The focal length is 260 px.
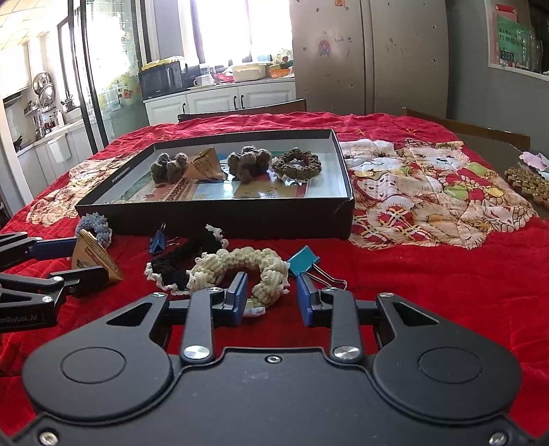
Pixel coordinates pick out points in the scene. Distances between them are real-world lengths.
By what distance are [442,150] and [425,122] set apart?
0.209 meters

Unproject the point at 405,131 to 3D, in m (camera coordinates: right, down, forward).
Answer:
(0.278, -0.177, 0.465)

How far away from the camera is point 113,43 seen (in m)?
1.506

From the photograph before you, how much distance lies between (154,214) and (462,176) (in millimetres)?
406

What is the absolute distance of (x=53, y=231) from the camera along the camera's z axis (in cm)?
28.1

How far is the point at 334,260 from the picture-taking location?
19.9 centimetres

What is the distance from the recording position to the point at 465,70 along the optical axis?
2.977 feet

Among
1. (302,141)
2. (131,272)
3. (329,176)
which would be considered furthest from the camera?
(302,141)

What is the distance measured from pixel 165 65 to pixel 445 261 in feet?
7.325

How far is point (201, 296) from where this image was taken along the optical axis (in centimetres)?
8.7

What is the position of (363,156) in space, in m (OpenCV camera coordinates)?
(0.137, -0.091, 0.368)

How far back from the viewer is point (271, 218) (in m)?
0.218

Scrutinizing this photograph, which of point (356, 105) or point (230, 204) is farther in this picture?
point (356, 105)

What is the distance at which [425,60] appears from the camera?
3.382 feet

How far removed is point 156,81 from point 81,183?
1.842 metres

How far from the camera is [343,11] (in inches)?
39.14

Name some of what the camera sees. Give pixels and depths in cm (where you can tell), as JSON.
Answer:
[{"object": "cream scrunchie", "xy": [240, 271]}, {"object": "teal binder clip", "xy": [306, 262], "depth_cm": 19.5}, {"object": "black tray", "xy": [219, 219], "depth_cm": 22.6}, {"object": "red quilt", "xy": [412, 291], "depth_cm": 16.2}, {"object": "black frilled scrunchie", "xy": [182, 260], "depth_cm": 20.3}]

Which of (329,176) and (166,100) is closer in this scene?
(329,176)
